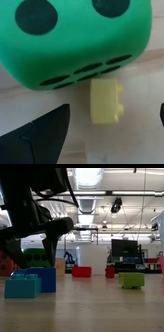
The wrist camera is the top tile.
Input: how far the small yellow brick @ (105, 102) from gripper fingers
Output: 0.011 m
